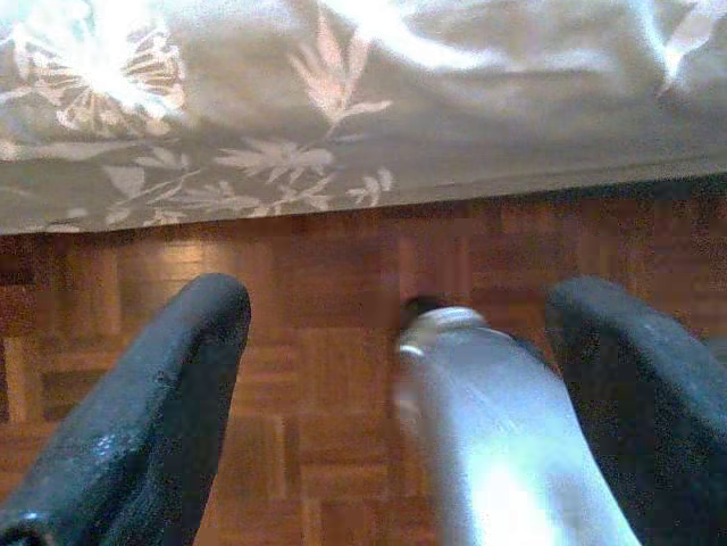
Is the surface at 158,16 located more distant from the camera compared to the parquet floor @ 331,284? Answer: no
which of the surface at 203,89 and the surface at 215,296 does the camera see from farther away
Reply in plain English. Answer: The surface at 203,89 is the farther one.
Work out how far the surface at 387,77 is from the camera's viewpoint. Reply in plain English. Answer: The depth is 222 mm.
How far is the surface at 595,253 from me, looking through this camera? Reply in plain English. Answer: Maybe 657 mm.
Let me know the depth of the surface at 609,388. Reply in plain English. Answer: Depth: 77 mm.
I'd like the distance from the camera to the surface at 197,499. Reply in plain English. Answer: Somewhere near 71 mm.
